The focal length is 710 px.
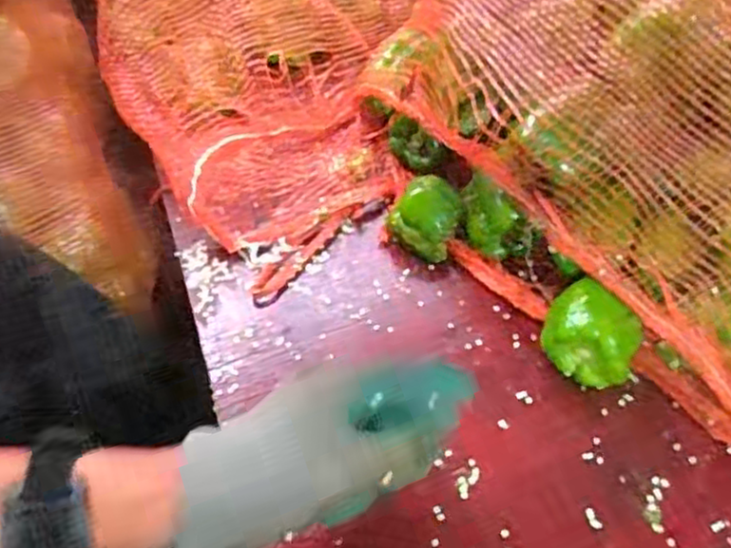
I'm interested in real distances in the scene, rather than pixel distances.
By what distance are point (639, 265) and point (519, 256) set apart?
10.9 centimetres

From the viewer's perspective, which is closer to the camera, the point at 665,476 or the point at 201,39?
the point at 665,476

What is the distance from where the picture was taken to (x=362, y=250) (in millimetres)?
614

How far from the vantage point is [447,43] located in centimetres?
59.4

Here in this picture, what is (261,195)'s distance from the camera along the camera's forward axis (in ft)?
2.112

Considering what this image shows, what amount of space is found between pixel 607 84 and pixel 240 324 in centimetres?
33.1

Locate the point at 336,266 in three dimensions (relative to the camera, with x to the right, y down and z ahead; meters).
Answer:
(-0.025, -0.006, 0.602)

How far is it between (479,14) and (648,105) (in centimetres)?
16.6

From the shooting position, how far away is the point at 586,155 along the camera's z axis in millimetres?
503

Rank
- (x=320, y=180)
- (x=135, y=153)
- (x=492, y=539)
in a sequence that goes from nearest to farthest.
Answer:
(x=492, y=539), (x=320, y=180), (x=135, y=153)

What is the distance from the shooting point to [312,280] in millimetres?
592

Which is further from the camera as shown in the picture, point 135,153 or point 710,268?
point 135,153

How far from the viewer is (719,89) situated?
47.7 cm

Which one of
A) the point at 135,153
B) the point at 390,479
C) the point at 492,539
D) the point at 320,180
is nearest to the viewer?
the point at 390,479

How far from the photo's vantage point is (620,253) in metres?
0.506

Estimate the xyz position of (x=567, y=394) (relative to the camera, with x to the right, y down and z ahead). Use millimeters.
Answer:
(149, 89, 517)

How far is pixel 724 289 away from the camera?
47.5cm

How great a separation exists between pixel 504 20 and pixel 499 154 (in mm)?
123

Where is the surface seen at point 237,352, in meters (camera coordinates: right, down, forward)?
(-0.098, 0.060, 0.550)

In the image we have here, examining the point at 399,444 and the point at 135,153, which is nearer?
the point at 399,444

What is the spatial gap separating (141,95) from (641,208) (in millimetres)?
444

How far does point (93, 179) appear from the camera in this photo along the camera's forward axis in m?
0.691

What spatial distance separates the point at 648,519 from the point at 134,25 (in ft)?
1.967
